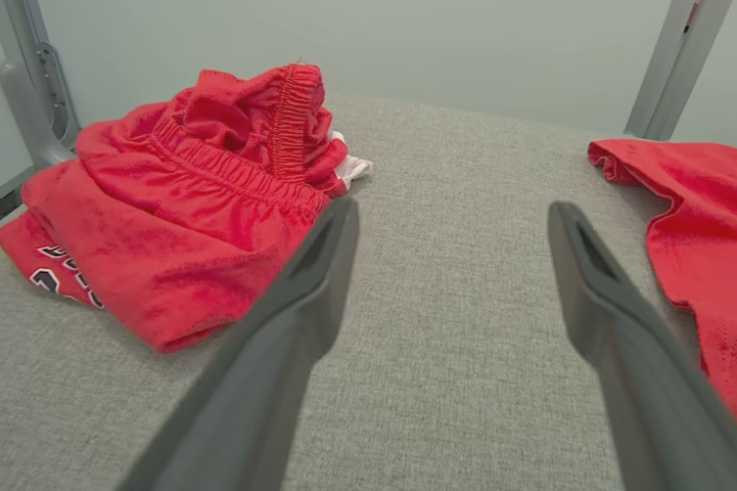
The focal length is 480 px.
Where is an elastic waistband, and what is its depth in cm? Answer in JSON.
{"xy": [221, 165], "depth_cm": 23.5}
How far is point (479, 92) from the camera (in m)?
0.74
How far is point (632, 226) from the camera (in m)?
0.30
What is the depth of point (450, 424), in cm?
18.8
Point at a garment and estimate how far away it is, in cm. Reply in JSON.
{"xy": [160, 229], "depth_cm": 20.3}
